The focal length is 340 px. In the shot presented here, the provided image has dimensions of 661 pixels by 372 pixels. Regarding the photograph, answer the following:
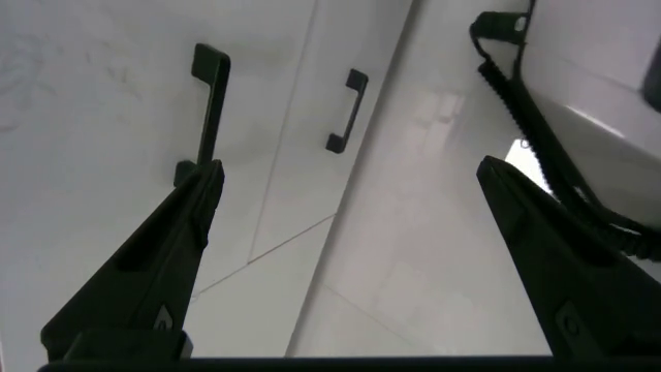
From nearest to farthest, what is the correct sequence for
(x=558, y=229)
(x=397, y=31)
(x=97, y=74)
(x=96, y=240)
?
(x=558, y=229) → (x=97, y=74) → (x=96, y=240) → (x=397, y=31)

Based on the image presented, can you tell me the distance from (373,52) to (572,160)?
22.3 centimetres

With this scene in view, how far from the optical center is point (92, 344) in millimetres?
60

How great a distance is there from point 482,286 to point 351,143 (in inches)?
13.92

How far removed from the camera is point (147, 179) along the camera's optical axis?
21.5 cm

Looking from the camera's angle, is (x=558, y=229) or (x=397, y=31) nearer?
(x=558, y=229)

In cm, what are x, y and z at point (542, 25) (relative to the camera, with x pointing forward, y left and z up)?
(29.5, -18.8, 14.7)

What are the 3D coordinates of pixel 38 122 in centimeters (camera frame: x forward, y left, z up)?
(15.7, 13.8, 3.3)

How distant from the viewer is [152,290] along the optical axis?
7.3 centimetres

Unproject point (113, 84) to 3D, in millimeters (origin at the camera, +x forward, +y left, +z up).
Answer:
(174, 114, 56)

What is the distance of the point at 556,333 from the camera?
0.087 metres

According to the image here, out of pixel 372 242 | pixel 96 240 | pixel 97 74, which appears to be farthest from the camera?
pixel 372 242

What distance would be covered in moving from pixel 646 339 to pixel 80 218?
24.3 centimetres

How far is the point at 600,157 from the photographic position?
0.946 feet

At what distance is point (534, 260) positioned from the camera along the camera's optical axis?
94mm

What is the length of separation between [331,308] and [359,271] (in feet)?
0.411

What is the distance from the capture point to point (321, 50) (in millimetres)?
295

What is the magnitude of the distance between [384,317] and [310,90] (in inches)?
20.38

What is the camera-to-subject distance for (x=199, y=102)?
0.221 m

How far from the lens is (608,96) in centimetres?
27.3

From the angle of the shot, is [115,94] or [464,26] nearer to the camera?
[115,94]

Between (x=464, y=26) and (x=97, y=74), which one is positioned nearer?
(x=97, y=74)

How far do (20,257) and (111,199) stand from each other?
51 mm
